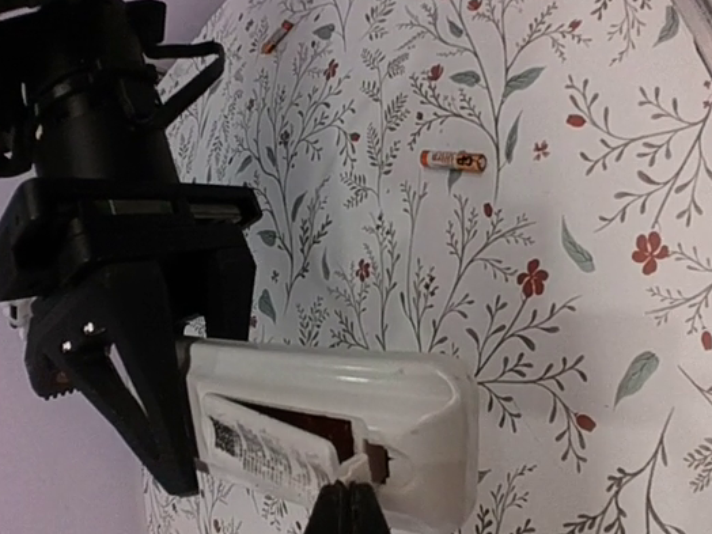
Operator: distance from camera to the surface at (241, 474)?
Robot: 5 inches
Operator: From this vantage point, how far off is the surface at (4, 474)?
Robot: 18 inches
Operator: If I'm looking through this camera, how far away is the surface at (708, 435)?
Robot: 6 inches
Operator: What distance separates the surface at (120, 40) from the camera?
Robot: 6 inches
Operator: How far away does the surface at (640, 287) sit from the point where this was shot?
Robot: 7 inches
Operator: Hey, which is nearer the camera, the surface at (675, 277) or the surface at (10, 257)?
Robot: The surface at (10, 257)
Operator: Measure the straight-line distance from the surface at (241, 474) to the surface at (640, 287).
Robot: 7 inches
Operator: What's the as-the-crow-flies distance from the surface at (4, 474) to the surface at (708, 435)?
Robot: 29 inches
